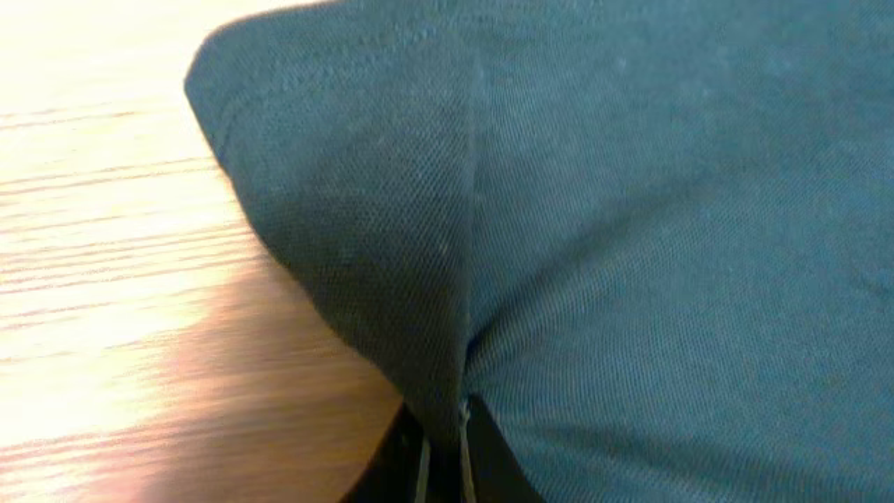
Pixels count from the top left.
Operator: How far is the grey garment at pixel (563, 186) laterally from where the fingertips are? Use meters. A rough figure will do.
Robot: About 0.03m to the right, I think.
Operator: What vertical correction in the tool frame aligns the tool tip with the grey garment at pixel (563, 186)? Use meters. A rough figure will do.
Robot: You'd move 0.04m up.
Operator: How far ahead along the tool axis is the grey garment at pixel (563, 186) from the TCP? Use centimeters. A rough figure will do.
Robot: Around 4cm forward.
